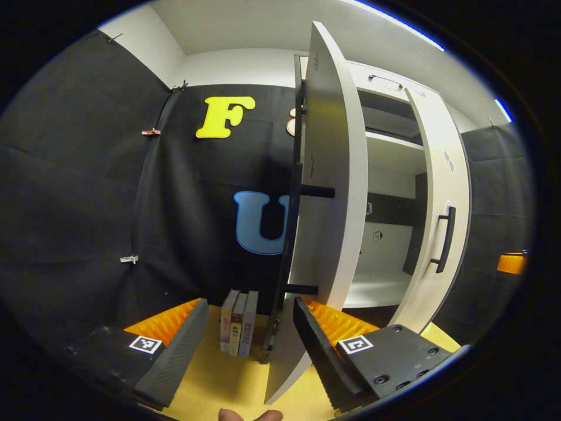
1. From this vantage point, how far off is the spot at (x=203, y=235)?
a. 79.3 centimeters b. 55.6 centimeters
a
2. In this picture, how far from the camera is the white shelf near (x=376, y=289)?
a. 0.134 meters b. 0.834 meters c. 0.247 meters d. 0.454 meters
d
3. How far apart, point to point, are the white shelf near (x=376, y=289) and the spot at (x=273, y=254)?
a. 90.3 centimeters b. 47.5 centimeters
b
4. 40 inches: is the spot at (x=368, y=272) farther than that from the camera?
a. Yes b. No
b
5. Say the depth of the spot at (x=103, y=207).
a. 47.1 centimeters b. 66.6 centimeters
a
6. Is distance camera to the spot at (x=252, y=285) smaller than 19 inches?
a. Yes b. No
b
